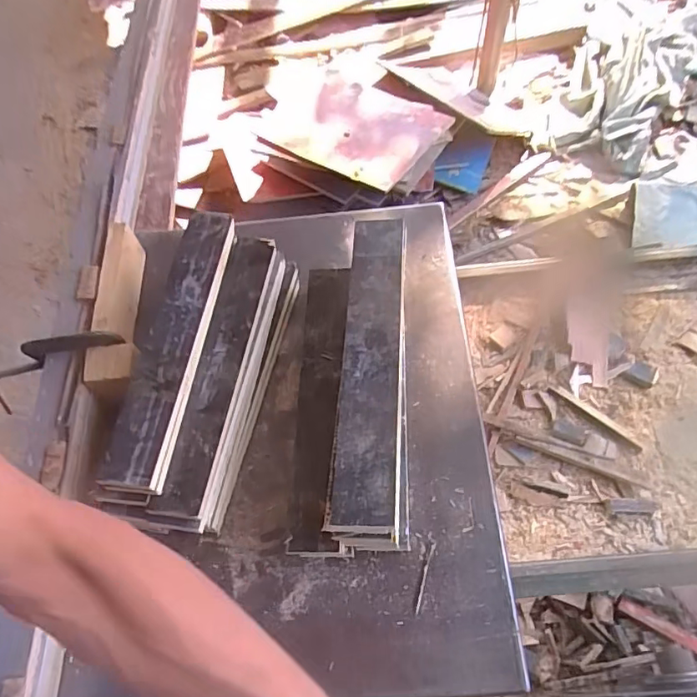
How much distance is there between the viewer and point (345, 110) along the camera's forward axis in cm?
174.3

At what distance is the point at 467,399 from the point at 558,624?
0.608 m

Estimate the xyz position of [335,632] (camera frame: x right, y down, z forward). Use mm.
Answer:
(-14, 322, 541)

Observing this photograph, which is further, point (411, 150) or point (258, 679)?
point (411, 150)

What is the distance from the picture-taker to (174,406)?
61.1cm

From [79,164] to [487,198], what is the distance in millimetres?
1585

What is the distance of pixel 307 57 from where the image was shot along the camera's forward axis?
2517 millimetres

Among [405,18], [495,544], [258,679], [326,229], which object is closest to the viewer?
[258,679]

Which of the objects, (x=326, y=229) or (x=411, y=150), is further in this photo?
(x=411, y=150)

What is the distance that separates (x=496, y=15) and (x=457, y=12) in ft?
0.899

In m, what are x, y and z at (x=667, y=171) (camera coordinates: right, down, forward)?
(1.079, -0.566, 1.874)

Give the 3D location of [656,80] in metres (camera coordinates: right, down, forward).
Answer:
(1.128, -0.937, 2.090)

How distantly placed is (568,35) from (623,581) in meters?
2.236

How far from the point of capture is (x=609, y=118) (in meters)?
1.933

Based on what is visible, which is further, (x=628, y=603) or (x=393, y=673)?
(x=628, y=603)

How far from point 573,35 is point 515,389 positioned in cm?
198.4

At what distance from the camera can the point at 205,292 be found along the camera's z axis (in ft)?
2.341

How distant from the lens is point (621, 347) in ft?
2.635

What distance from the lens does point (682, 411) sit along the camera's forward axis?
741 millimetres

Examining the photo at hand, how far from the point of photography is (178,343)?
2.180 ft

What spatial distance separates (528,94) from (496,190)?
0.537 m

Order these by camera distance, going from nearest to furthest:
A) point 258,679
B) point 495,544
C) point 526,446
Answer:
point 258,679, point 495,544, point 526,446

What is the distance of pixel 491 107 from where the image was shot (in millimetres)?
2053
